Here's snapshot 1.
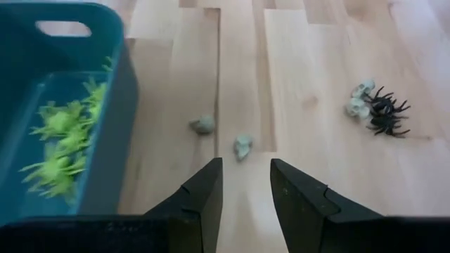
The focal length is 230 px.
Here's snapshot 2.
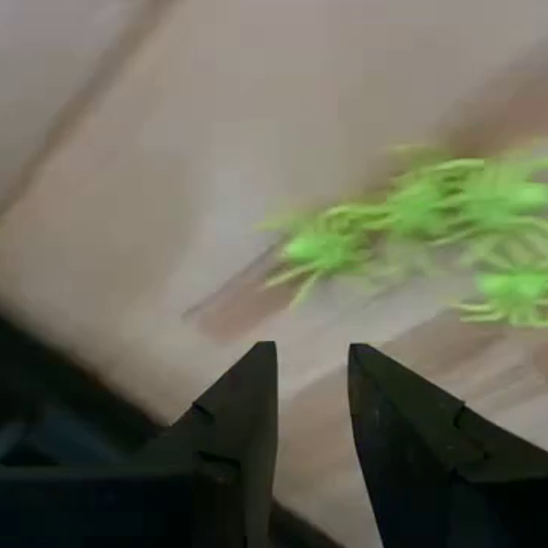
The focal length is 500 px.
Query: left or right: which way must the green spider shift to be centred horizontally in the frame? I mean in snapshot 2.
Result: left
